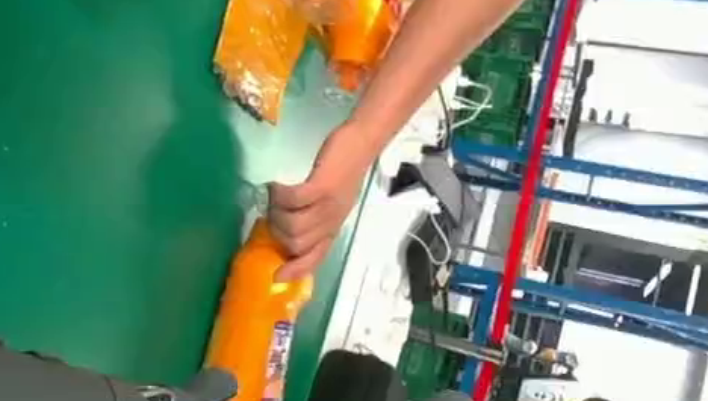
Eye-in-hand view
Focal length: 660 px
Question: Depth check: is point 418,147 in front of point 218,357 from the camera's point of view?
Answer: No

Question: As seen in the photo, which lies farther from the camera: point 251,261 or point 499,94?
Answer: point 499,94

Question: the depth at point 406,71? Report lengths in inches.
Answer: 22

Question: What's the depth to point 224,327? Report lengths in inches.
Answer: 21

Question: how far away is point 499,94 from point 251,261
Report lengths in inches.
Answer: 100

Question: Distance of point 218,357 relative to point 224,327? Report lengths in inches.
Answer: 1

